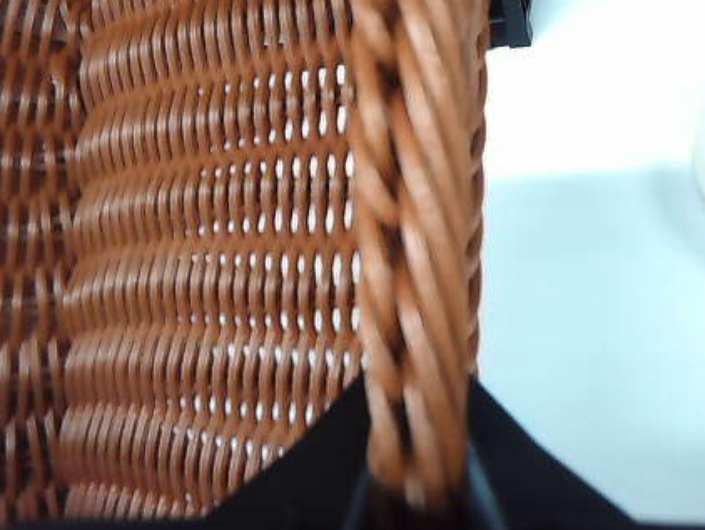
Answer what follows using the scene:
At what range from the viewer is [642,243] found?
0.41 m

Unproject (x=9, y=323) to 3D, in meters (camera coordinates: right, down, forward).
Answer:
(-0.110, 0.019, 0.255)

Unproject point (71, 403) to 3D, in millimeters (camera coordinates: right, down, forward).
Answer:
(-90, 44, 255)

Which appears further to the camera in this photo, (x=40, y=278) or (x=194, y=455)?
(x=40, y=278)

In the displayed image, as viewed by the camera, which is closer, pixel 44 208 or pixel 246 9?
pixel 246 9

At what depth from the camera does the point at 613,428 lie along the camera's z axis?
35.9cm

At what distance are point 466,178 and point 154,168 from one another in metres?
0.15

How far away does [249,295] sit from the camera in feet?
0.67

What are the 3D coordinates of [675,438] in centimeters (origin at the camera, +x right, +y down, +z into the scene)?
(15.0, 8.1, 34.5)

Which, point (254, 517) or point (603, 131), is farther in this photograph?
point (603, 131)

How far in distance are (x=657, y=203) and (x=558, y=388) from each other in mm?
125

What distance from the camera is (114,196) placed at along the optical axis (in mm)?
245

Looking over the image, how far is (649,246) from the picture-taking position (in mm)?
404

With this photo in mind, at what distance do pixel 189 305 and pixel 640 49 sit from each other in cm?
39.0

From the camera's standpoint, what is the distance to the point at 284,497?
0.09 meters

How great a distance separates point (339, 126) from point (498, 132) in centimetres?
32.0

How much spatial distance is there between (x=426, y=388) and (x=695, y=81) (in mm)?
432

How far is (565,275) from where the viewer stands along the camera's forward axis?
0.41 metres

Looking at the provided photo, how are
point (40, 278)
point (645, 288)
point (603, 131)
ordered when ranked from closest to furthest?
1. point (40, 278)
2. point (645, 288)
3. point (603, 131)

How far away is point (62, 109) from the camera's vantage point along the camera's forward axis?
0.26 meters

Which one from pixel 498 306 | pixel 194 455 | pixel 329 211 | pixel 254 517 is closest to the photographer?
pixel 254 517

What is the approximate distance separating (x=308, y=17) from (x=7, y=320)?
0.460 feet

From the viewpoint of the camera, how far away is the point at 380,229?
98 millimetres
